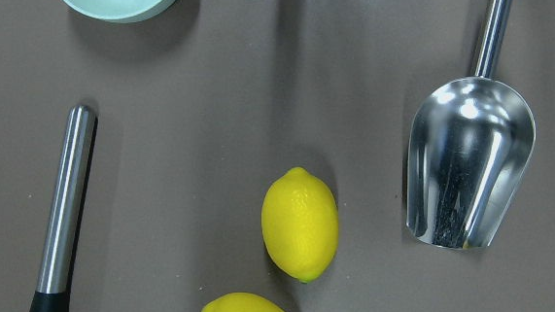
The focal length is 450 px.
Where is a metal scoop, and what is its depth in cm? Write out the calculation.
Position in the image: (473, 128)
Endpoints: (437, 89), (534, 133)
Size in pixels = √((534 - 437)² + (133 - 89)²) = 107 px
Real size ≈ 8.4 cm
Distance = focal length · real size / size in pixels = 450 · 8.4 / 107 = 35.3 cm
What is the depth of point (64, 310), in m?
0.414
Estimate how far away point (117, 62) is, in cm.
44.5
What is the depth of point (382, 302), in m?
0.396
